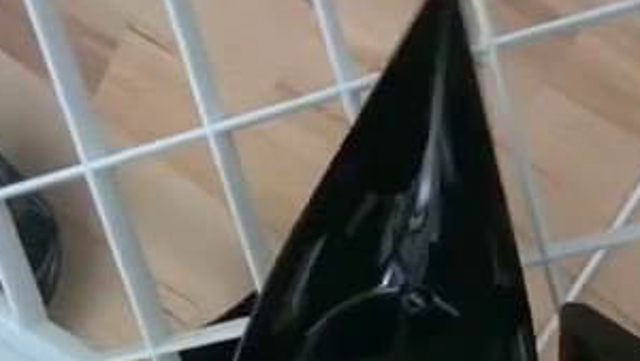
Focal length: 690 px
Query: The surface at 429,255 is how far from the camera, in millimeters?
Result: approximately 97 mm
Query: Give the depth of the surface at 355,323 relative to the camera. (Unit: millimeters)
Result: approximately 101 mm
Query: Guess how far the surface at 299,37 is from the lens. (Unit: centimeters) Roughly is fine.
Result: approximately 27 cm
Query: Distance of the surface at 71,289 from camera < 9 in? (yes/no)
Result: no
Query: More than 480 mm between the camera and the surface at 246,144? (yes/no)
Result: no
